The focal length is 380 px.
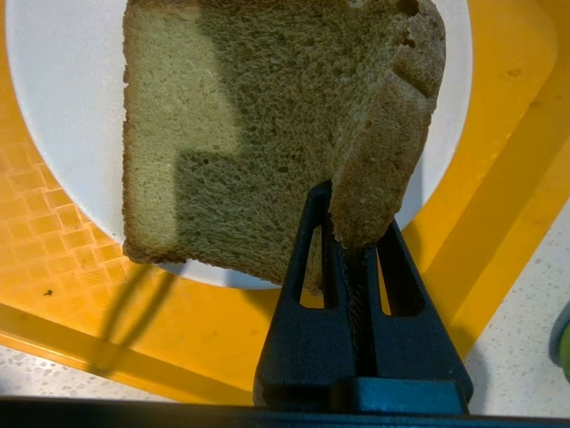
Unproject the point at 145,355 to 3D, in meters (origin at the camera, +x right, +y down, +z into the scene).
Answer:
(-0.074, 0.075, 0.207)

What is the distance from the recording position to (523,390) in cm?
27.2

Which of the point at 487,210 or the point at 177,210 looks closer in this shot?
the point at 177,210

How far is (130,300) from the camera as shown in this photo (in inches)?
7.82

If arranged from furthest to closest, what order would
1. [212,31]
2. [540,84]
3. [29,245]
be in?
[540,84] > [29,245] > [212,31]

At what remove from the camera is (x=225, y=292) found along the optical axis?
210 millimetres

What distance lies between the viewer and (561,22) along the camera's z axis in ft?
0.690

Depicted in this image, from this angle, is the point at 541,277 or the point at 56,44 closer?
the point at 56,44

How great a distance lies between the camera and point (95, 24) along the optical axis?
0.146 m

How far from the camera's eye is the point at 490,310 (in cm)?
21.6

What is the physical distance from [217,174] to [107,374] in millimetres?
122

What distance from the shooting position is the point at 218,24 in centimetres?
13.6

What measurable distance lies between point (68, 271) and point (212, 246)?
3.32 inches

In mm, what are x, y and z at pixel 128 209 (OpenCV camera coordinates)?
(-60, -2, 149)

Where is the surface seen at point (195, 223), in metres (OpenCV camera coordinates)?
(-0.035, 0.004, 0.150)

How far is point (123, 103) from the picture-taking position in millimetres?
158

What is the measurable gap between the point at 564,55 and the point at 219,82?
0.210 metres

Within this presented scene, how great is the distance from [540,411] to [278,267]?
0.277m

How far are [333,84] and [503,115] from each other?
0.489 ft

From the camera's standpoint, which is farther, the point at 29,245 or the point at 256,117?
the point at 29,245

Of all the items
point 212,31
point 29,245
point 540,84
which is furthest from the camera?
point 540,84

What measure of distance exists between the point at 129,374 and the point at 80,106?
13.0 cm

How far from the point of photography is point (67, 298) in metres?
0.191
